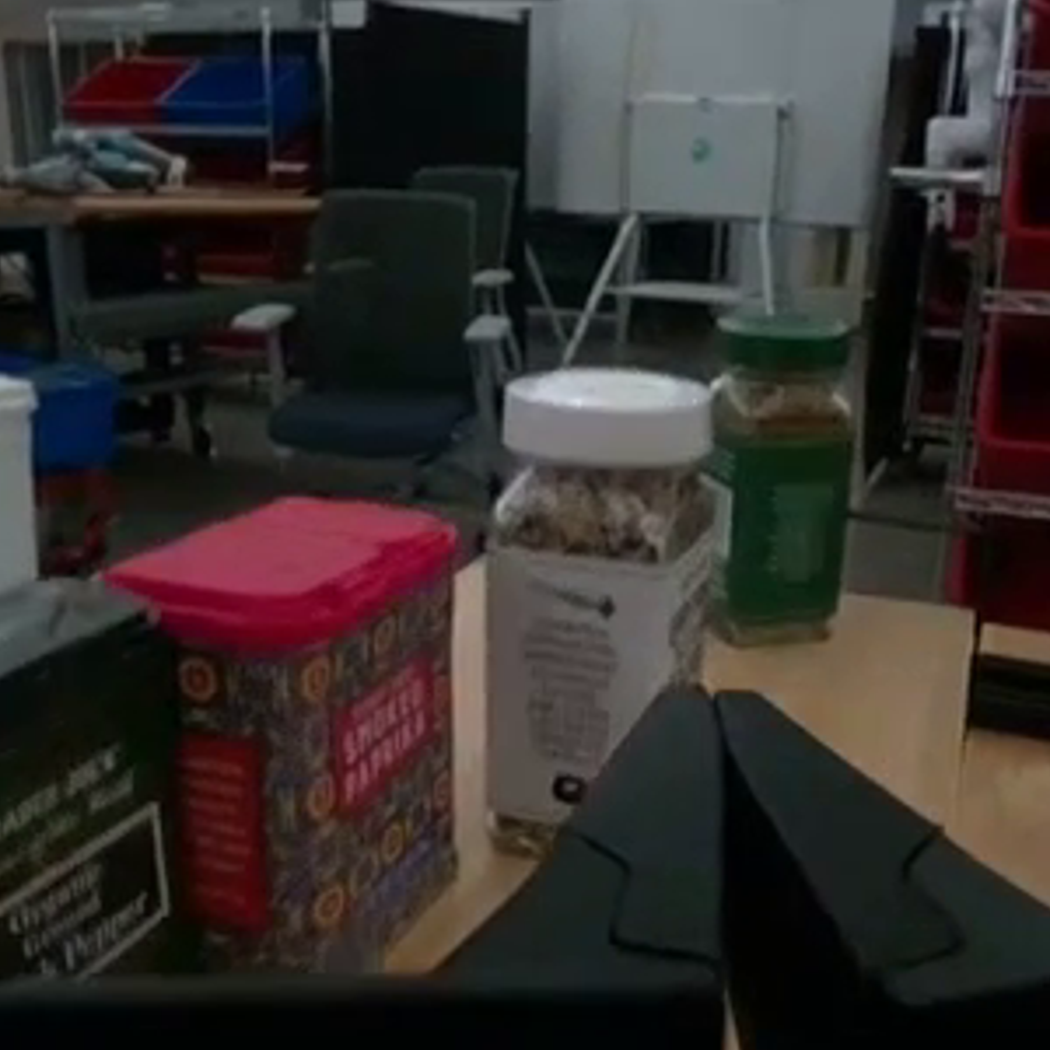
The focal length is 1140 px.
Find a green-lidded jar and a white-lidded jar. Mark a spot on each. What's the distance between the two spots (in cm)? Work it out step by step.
Green-lidded jar: at (785, 421), depth ≈ 37.4 cm
White-lidded jar: at (596, 568), depth ≈ 23.1 cm
Difference across the image ≈ 7.5 cm
Depth difference = 37.4 - 23.1 = 14.3 cm
Total distance = √(difference across the image² + depth difference²) = √(7.5² + 14.3²) = 16.1 cm
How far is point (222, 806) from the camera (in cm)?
18.7
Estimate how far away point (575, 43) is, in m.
5.129
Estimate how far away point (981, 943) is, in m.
0.061
